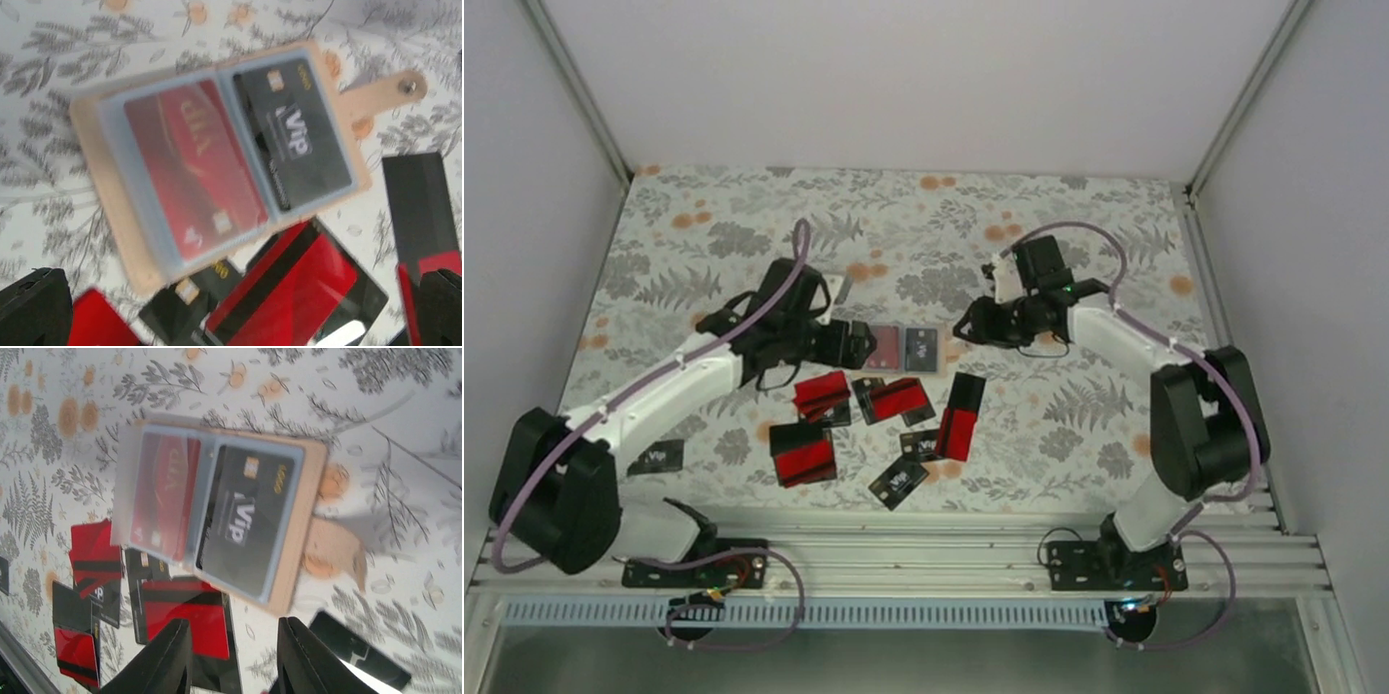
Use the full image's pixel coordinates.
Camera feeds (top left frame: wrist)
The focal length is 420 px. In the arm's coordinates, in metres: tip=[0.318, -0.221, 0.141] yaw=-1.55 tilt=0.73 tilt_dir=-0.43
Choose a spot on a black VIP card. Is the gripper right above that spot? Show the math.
Black VIP card: pixel (292, 136)
Where the gripper would land: (158, 259)
Gap right in the picture: about 0.079 m
Gap up in the picture: about 0.067 m
Picture right, in the arm's axes = (cos(yaw), sin(yaw)) = (cos(-1.55), sin(-1.55)) = (0.021, -1.000)
Picture up, in the arm's axes = (-sin(yaw), cos(yaw)) = (1.000, 0.021)
Move = gap right * picture right + gap up * picture up = 0.079 * (0.021, -1.000) + 0.067 * (1.000, 0.021) = (0.069, -0.078) m
Goal = tip + move = (0.318, -0.221) + (0.069, -0.078) = (0.387, -0.299) m
Length of the move = sqrt(0.069^2 + (-0.078)^2) = 0.104 m
Lined up (within 0.02 m)? 0.104 >= 0.02, so no
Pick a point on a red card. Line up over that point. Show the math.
Red card: pixel (194, 171)
Where the gripper would land: (158, 259)
Gap right in the picture: about 0.017 m
Gap up in the picture: about 0.044 m
Picture right, in the arm's axes = (cos(yaw), sin(yaw)) = (cos(-1.55), sin(-1.55)) = (0.021, -1.000)
Picture up, in the arm's axes = (-sin(yaw), cos(yaw)) = (1.000, 0.021)
Move = gap right * picture right + gap up * picture up = 0.017 * (0.021, -1.000) + 0.044 * (1.000, 0.021) = (0.044, -0.016) m
Goal = tip + move = (0.318, -0.221) + (0.044, -0.016) = (0.362, -0.237) m
Length of the move = sqrt(0.044^2 + (-0.016)^2) = 0.047 m
Lined up already (within 0.02 m)? 0.047 >= 0.02, so no
